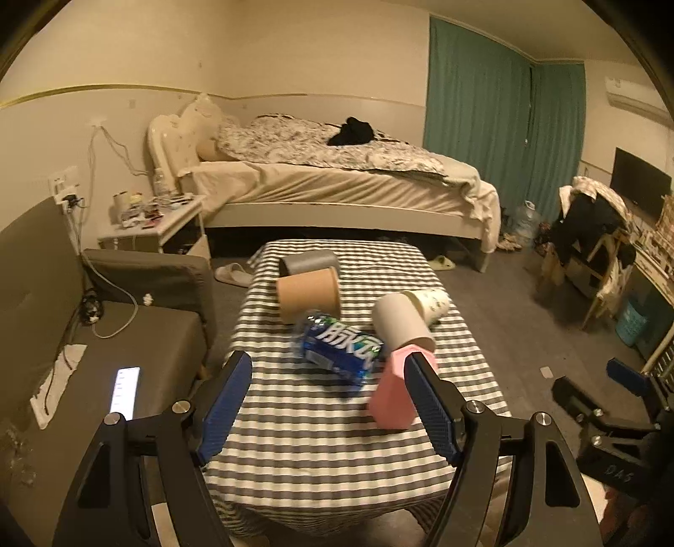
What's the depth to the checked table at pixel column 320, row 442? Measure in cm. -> roughly 26cm
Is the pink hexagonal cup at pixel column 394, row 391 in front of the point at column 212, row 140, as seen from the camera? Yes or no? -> yes
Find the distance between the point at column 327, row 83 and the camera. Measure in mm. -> roughly 2064mm
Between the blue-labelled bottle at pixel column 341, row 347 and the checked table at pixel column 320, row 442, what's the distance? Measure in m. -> roughly 0.12m
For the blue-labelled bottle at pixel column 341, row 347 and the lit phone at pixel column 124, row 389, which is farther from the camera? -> the lit phone
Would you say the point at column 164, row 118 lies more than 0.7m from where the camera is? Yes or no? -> yes
